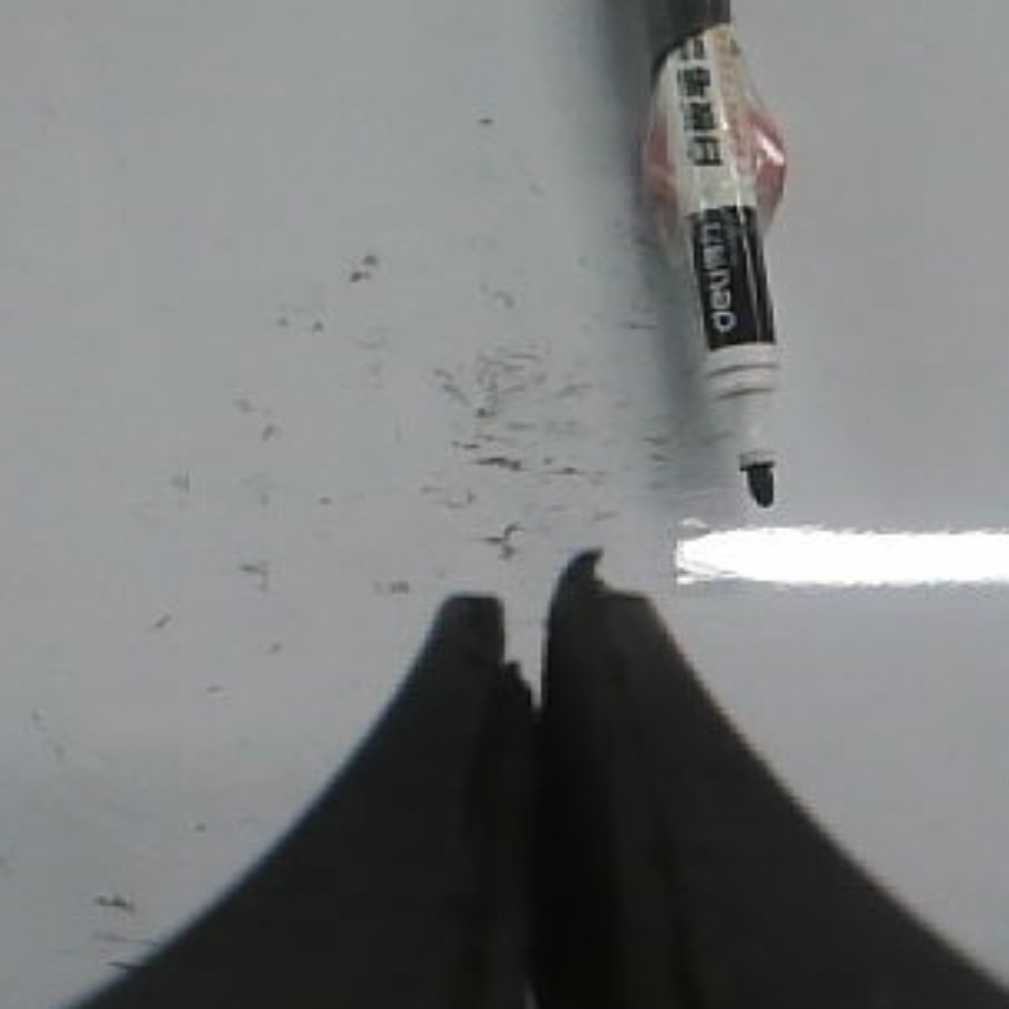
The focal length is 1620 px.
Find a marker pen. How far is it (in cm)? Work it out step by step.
Pixel: (718, 164)
Endpoints: (650, 188), (785, 156)
Span in the image = √((785 − 650)² + (188 − 156)²) = 139 px
Actual span ≈ 3.0 cm
Depth = focal length × actual span / span in the image = 1620 × 3.0 / 139 = 35.0 cm
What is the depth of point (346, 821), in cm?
8.8
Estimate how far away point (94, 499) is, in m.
0.337
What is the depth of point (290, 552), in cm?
33.5
